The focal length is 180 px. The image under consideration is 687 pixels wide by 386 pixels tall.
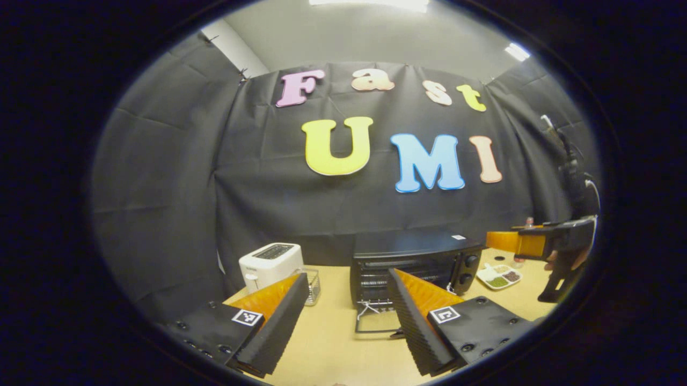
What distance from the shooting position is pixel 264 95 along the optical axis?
86.2 cm

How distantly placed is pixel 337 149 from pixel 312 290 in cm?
67.9

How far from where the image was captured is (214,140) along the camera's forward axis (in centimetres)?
69.8

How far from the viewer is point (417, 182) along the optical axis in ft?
2.462

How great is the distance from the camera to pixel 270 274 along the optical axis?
0.378 m

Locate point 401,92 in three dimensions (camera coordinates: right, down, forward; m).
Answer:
(0.345, -0.703, 0.811)

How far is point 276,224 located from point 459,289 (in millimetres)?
795

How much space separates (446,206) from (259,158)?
38.17 inches

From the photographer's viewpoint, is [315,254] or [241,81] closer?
[315,254]

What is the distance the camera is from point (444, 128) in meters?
0.765

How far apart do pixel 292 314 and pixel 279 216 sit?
72.7cm

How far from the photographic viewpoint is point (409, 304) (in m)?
0.081

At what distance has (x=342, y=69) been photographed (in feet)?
2.880

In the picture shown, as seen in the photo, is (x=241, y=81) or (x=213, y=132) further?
(x=241, y=81)

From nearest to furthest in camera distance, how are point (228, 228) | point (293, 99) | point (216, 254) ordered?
point (216, 254), point (228, 228), point (293, 99)

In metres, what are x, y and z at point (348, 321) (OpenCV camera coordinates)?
(0.011, 0.386, 0.345)

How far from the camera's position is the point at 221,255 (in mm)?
723

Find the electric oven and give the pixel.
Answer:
(412, 265)
